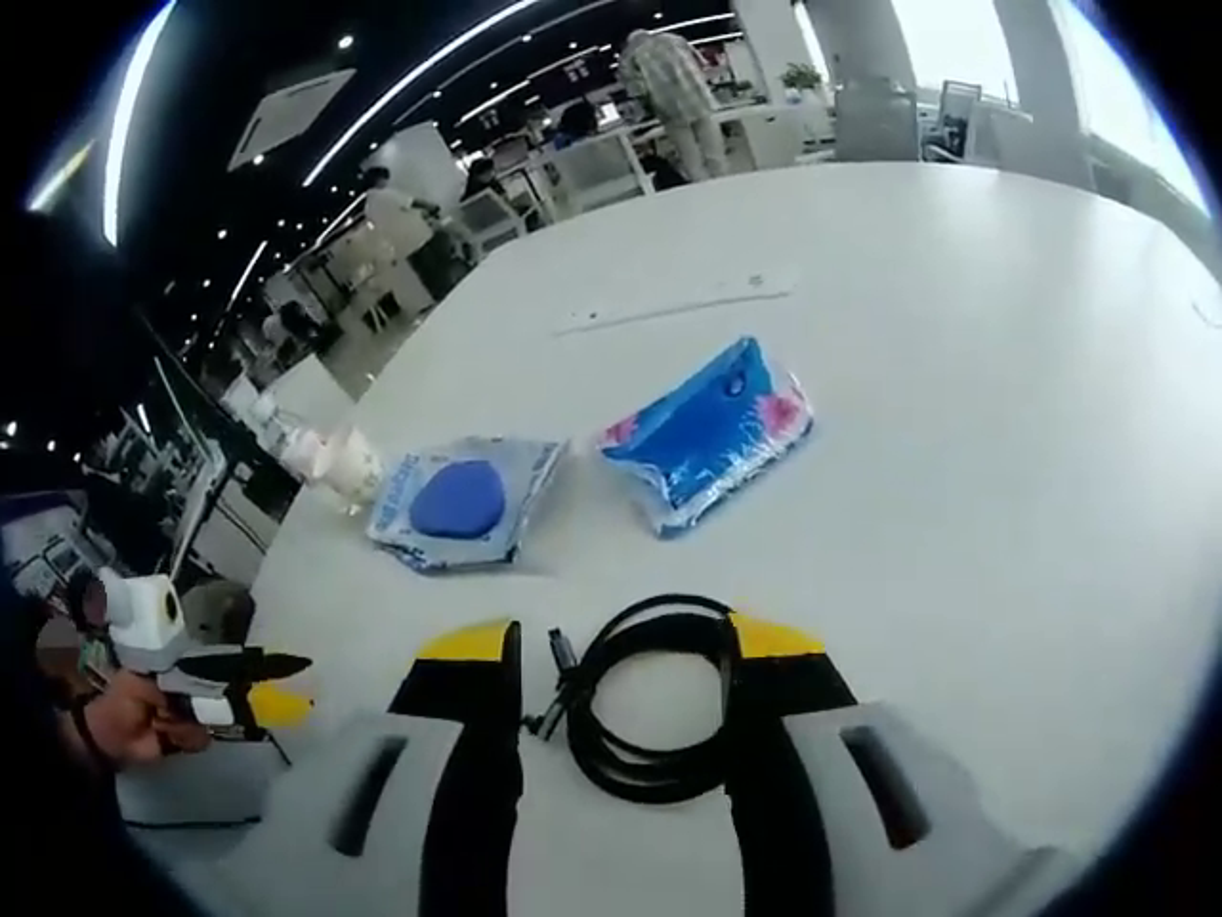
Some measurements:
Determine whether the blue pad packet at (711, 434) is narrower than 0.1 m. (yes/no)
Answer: Yes
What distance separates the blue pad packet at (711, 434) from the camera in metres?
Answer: 0.262 m
